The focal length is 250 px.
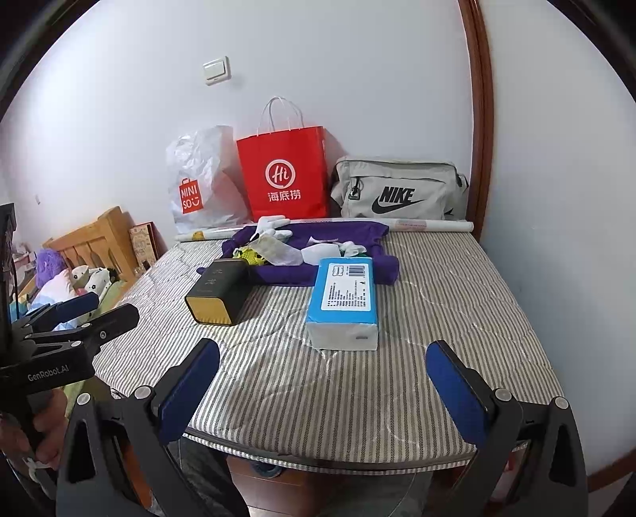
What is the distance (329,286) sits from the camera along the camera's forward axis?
352 mm

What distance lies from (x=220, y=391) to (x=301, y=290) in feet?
0.771

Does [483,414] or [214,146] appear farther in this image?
[214,146]

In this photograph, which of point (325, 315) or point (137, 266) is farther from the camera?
point (137, 266)

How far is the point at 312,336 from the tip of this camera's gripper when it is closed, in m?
0.189

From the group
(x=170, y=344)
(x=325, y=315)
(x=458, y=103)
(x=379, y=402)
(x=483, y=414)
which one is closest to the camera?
(x=483, y=414)

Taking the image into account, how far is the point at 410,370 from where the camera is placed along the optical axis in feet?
0.938

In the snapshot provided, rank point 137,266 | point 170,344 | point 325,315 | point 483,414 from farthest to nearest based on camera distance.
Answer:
1. point 137,266
2. point 170,344
3. point 325,315
4. point 483,414

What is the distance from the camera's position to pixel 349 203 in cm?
63.8

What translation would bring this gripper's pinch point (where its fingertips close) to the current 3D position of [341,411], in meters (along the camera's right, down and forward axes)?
(0.020, 0.127, 0.123)

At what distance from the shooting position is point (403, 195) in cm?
59.0

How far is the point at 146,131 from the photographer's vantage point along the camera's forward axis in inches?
25.43

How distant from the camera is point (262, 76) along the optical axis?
549mm

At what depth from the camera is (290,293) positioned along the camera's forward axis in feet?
1.471

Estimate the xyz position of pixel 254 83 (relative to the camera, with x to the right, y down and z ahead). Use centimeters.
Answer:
(-20.7, -56.3, 56.2)

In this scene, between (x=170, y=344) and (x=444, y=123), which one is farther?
(x=444, y=123)

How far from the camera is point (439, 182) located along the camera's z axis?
574 mm

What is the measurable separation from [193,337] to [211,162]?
19.13 inches

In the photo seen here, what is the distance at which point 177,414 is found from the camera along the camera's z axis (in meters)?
0.066

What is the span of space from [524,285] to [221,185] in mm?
872

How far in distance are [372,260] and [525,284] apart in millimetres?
443

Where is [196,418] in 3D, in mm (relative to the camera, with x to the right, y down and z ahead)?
(-163, 189, 244)

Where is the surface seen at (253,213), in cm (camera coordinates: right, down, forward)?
(-21.2, -17.3, 71.9)

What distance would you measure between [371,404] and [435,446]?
0.094 m

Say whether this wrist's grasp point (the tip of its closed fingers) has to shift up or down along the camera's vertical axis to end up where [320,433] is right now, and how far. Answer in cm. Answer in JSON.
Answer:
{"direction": "down", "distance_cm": 14.4}

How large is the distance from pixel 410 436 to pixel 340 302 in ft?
0.629

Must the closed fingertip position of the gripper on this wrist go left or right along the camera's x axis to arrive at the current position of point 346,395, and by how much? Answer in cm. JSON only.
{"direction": "right", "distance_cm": 2.7}
